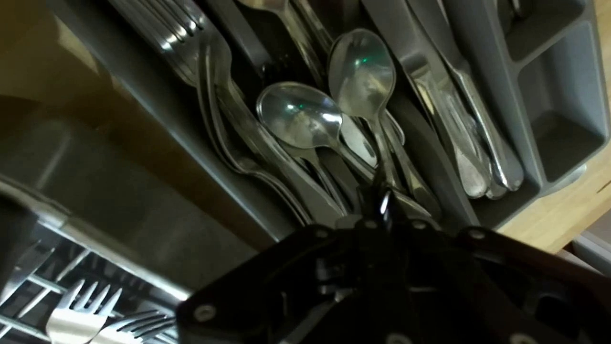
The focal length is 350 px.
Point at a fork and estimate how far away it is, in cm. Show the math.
Position in the image: (75, 323)
Endpoints: (60, 300), (102, 325)
Size in pixels = √((102 - 60)² + (325 - 300)²) = 49 px
Actual size ≈ 2.8 cm
Depth = focal length · actual size / size in pixels = 350 · 2.8 / 49 = 20.0 cm
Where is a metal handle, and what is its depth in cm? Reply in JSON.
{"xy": [508, 171], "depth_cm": 27.2}
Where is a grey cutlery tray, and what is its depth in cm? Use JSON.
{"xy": [544, 89], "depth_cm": 29.5}
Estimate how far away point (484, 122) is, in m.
0.249
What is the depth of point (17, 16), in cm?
17.7
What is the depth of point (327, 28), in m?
0.210
